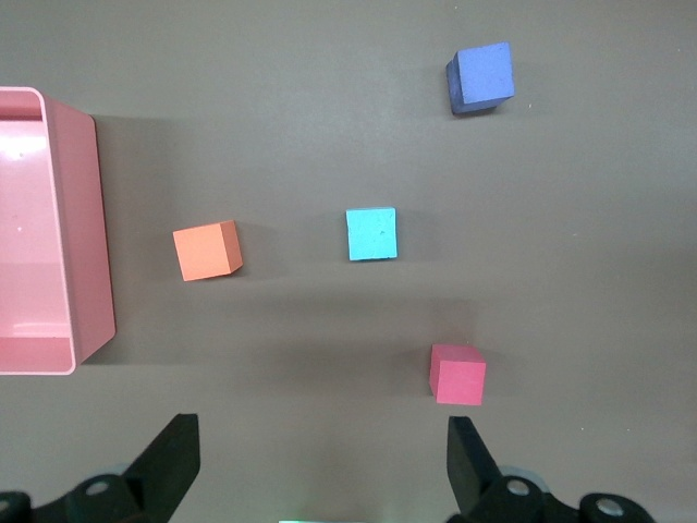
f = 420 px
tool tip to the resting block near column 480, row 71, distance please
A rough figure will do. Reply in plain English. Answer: The resting block near column 480, row 71 sits 443mm from the gripper's fingertips.
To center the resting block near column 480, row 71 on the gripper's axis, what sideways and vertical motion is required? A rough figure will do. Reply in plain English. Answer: In the gripper's frame, pointing the fingers straight at the resting block near column 480, row 71 calls for a shift of 154mm to the right and 253mm up.
